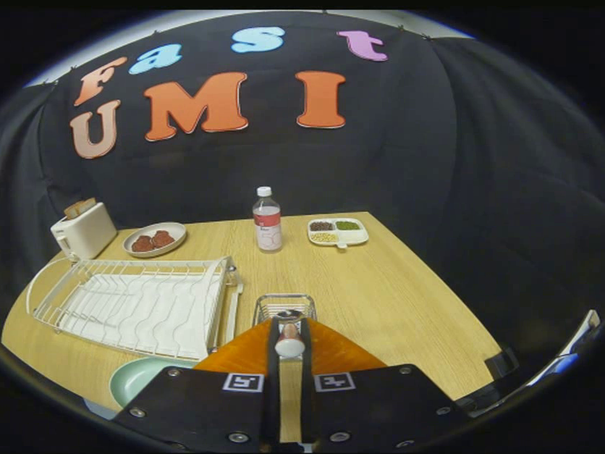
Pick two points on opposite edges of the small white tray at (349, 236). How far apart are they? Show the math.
Real size ≈ 16.0 cm
Opposite edges: (307, 233), (367, 233)
Size in pixels = 367 - 307 = 60 px
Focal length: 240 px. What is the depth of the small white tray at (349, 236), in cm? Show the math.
Depth = focal length · real size / size in pixels = 240 · 16.0 / 60 = 64.0 cm
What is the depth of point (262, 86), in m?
0.58
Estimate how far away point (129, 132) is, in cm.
62.2
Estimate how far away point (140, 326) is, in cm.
33.8
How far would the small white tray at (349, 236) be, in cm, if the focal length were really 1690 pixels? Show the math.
Depth = focal length · real size / size in pixels = 1690 · 16.0 / 60 = 450.7 cm
